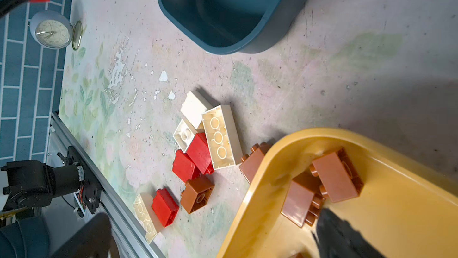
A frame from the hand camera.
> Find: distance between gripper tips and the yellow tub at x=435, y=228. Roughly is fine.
Roughly 17 cm
